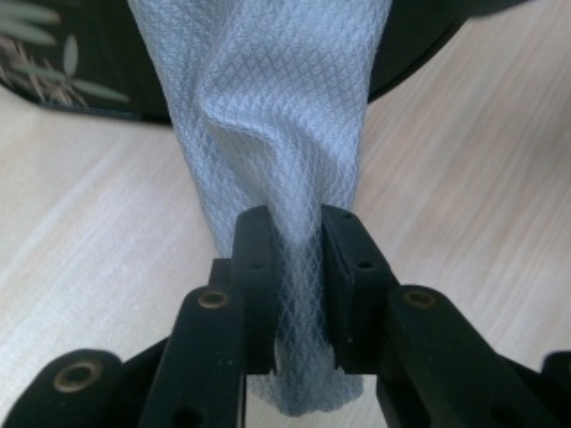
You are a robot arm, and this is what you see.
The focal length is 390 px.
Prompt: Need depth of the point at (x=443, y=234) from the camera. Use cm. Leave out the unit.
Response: 17.7

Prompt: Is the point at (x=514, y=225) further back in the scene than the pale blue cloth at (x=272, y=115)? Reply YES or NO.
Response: YES

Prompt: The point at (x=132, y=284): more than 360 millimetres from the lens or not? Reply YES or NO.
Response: NO

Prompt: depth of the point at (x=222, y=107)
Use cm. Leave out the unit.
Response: 9.0

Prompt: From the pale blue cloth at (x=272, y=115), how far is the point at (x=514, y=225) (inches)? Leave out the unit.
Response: 5.8

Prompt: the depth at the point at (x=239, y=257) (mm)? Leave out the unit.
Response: 76

